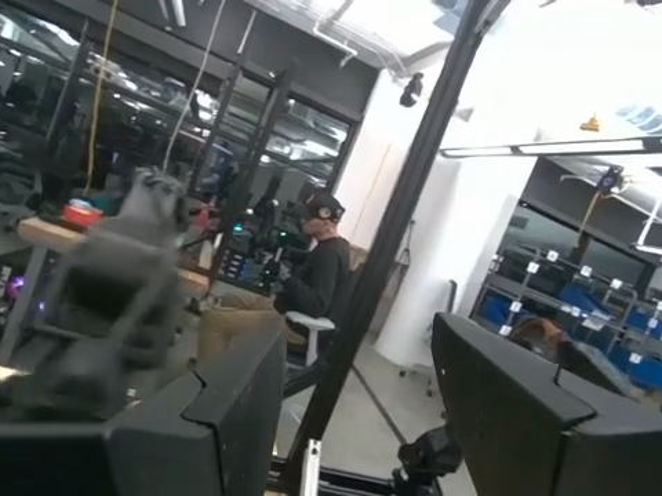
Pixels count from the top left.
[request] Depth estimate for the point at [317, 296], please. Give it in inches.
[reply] About 98.5in.
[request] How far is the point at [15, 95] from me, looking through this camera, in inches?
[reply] About 167.8in.
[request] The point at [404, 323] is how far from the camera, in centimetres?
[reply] About 524.5cm.
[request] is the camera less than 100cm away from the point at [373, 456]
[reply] No.
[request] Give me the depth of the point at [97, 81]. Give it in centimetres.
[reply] About 440.0cm.
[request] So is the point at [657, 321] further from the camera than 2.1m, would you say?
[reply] Yes.
